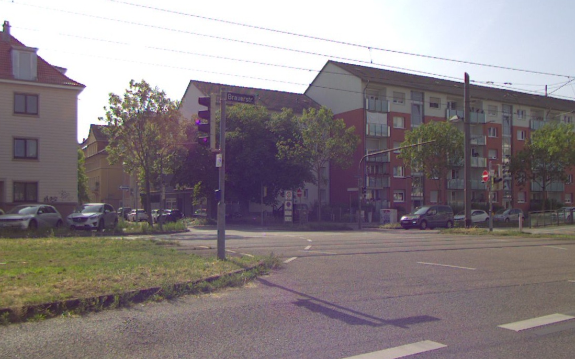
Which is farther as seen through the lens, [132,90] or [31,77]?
[31,77]

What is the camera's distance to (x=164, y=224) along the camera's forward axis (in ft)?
96.5

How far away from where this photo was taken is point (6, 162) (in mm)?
34263

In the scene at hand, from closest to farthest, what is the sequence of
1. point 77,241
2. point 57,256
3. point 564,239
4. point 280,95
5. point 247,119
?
point 57,256 → point 77,241 → point 564,239 → point 247,119 → point 280,95

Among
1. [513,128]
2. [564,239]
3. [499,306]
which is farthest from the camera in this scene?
[513,128]

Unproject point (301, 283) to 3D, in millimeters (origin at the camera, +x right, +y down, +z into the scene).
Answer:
(220, 1657, 8526)

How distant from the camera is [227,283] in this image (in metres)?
8.29

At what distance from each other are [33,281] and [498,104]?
69.4m

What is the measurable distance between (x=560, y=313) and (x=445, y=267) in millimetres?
4018

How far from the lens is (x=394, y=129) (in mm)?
58568

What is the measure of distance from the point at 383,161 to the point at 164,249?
46.7m

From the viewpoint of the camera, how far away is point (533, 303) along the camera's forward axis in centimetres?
763

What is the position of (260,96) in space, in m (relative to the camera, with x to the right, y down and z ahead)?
(-3.12, -8.87, 57.32)

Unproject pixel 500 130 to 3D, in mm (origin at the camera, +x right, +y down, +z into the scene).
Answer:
(27124, -5997, 68971)

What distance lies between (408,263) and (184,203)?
1893 inches

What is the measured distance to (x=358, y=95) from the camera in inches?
2198

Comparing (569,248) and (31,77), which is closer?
(569,248)

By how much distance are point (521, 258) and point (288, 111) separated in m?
34.9

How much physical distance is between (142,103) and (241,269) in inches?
1022

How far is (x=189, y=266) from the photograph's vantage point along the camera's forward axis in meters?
8.93

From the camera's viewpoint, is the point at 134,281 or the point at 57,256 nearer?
the point at 134,281

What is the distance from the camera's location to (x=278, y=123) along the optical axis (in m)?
44.3

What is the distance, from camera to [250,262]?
9870 millimetres
